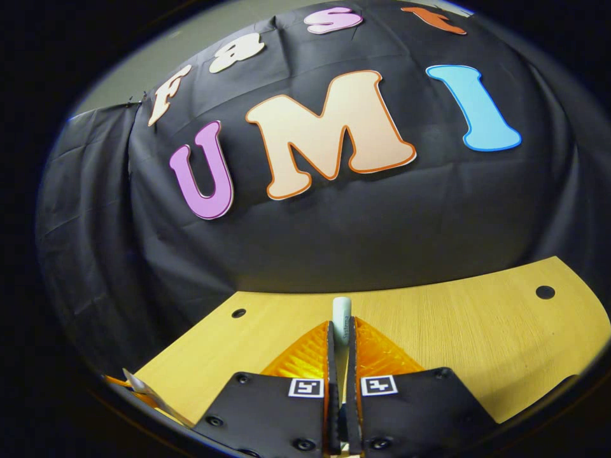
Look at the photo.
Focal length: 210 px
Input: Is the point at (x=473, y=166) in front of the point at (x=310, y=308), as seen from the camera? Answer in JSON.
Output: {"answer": true}
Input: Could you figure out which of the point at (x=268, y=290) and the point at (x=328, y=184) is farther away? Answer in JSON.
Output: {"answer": "point at (x=268, y=290)"}
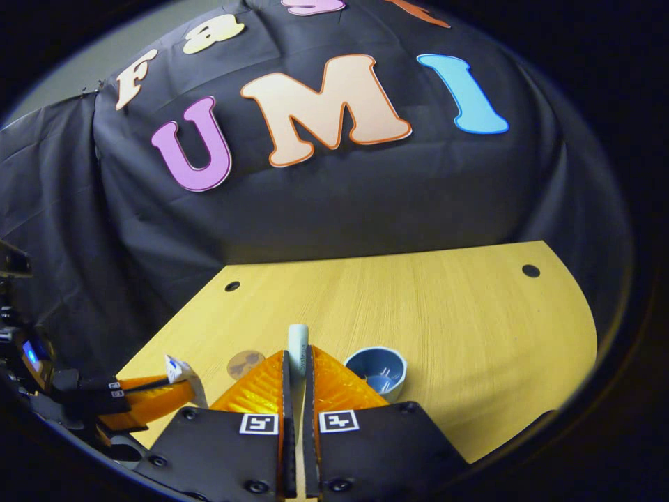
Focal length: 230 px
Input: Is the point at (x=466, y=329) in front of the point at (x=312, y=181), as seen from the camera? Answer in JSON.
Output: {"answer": true}
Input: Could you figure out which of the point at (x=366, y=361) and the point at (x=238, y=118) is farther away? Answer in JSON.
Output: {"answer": "point at (x=238, y=118)"}
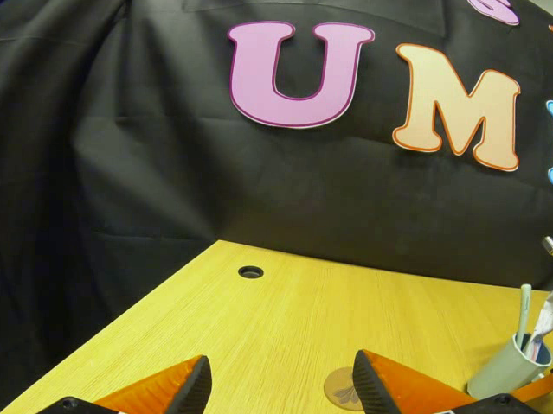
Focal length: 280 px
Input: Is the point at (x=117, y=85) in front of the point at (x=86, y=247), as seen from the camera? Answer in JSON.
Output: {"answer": true}
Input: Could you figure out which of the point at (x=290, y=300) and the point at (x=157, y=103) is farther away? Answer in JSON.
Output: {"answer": "point at (x=157, y=103)"}
